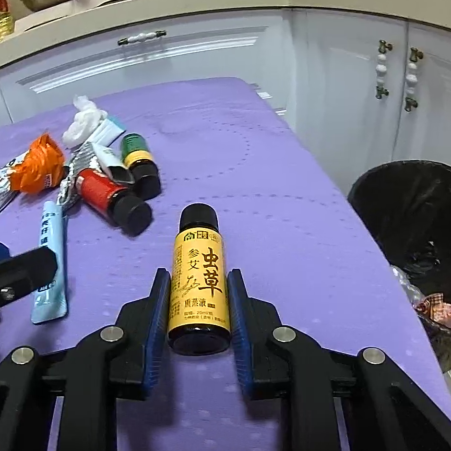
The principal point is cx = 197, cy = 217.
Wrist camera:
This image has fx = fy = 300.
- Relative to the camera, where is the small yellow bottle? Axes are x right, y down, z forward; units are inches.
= (0.0, 1.6, 3.9)
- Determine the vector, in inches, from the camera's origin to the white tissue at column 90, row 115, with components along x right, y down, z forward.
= (-4.5, -3.7, 11.2)
